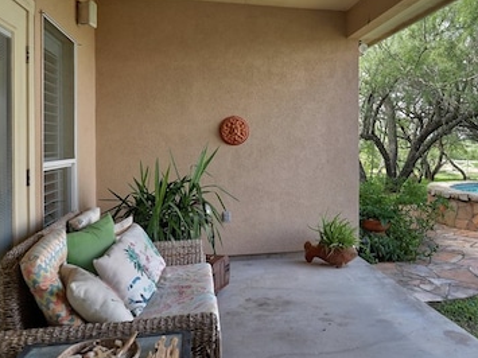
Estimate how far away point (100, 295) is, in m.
1.734
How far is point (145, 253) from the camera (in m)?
2.418
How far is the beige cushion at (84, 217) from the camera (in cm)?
250.4
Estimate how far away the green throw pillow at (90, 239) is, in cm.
213.9
